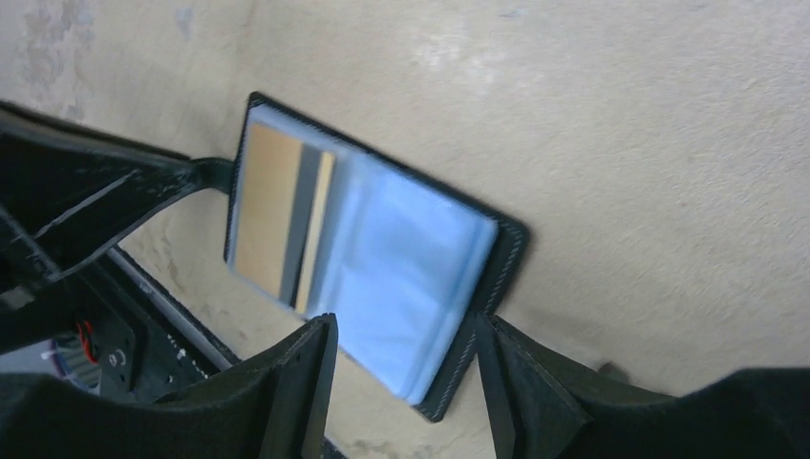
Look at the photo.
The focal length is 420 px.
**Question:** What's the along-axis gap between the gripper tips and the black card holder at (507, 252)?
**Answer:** roughly 2.1cm

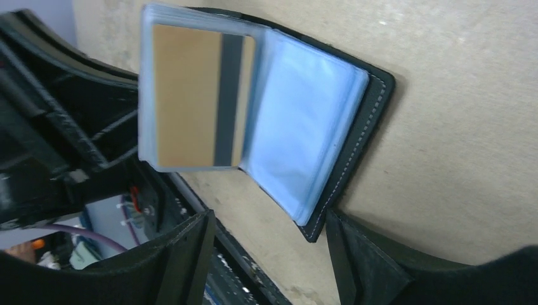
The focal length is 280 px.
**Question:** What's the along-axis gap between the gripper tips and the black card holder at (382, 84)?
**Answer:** roughly 1.8cm

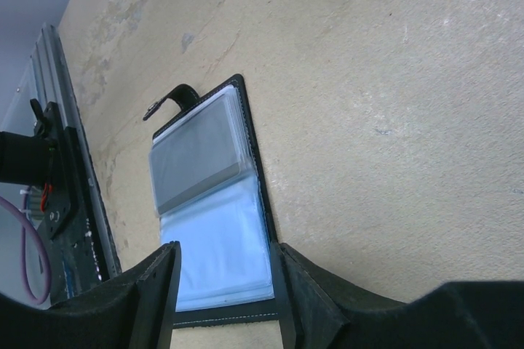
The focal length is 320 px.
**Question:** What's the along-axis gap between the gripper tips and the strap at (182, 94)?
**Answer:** roughly 13.4cm

